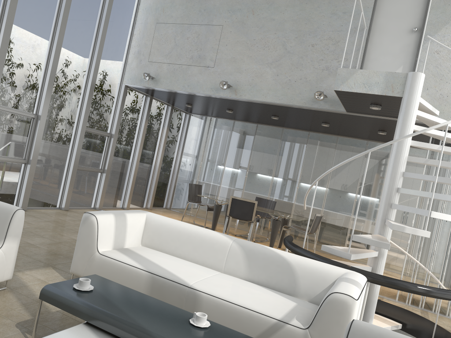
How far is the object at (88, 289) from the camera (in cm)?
262.8
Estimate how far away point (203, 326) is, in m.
2.442
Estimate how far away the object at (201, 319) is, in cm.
245.6
